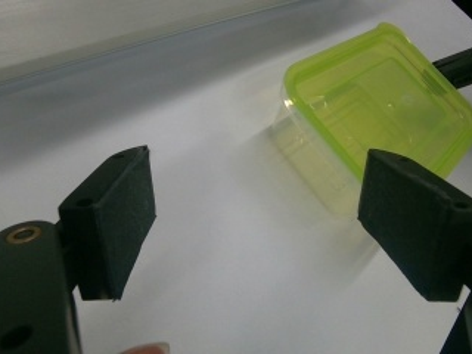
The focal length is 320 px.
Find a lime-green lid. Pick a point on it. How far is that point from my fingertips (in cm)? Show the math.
Where the fingertips would meet: at (263, 198), depth ≈ 11.4 cm
Lime-green lid: at (381, 95), depth ≈ 23.1 cm
Forward = object depth - fingertip depth = 23.1 - 11.4 = 11.7 cm
Right of the fingertips ≈ 9.5 cm
Down from the fingertips ≈ -6.7 cm
Straight-line distance = √(forward² + right² + down²) = √(11.7² + 9.5² + (-6.7)²) = 16.5 cm
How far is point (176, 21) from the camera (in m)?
0.226
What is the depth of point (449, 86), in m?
0.237
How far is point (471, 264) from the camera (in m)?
0.075
